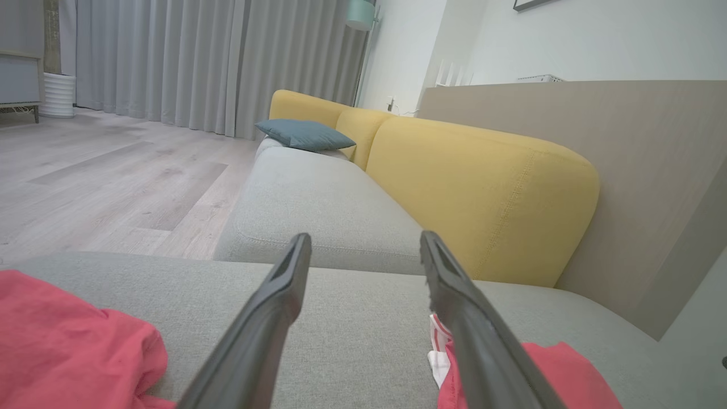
The distance between the lens and the wood-toned wall panel at 625,159 is 27 inches.
Depth-wise, the point at 360,22 exceeds the point at 642,41 by 80 inches.
Looking through the camera, the point at 82,311 is about 8 inches away.
The distance between the camera and the point at 173,270 comes out to 15 inches.
The 3D distance between the point at 428,153 and the wood-toned wall panel at 625,159 comes to 21 inches.
The scene depth at the point at 428,153 is 39 inches.
A string stretched from the point at 192,28 to the point at 217,17 would measure 11 inches.
